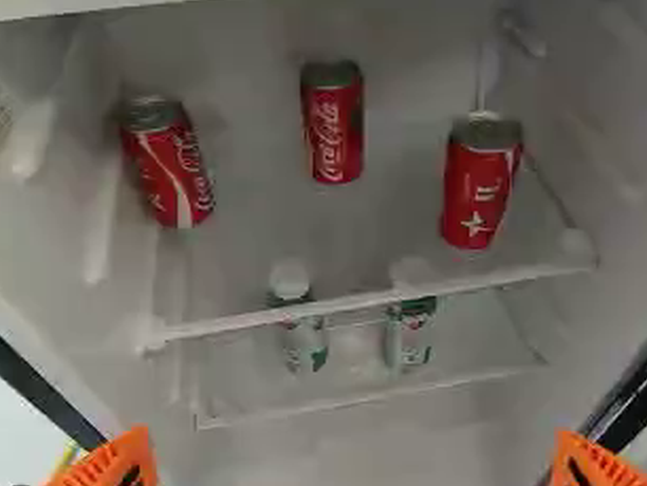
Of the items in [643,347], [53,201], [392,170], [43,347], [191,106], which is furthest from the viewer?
[392,170]

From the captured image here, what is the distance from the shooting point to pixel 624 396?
0.420 meters

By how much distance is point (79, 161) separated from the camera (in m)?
0.381

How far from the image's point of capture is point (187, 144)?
45.8 cm

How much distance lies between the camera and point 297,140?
0.619m

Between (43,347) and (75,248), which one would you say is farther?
(75,248)

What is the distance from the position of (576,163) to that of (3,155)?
0.428 m

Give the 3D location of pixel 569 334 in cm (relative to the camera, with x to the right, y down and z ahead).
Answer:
(25.0, 9.3, 49.0)

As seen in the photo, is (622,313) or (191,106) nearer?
(622,313)

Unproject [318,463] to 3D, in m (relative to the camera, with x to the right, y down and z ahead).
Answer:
(-0.009, 0.318, 0.685)

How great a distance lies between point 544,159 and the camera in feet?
1.675

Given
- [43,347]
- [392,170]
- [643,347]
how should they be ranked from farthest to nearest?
1. [392,170]
2. [643,347]
3. [43,347]

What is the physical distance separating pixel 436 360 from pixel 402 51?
340 mm

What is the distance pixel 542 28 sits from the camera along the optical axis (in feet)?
1.596

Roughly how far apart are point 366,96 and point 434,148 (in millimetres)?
113

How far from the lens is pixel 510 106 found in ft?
1.857

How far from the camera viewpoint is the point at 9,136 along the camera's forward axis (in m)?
0.293

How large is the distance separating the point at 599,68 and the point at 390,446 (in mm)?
533

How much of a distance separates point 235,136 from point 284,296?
21.7cm

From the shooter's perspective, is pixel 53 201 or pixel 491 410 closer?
pixel 53 201

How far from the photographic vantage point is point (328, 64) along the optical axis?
491 millimetres

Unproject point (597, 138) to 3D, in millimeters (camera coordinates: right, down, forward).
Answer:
(225, -84, 421)

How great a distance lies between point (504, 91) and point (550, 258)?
214mm
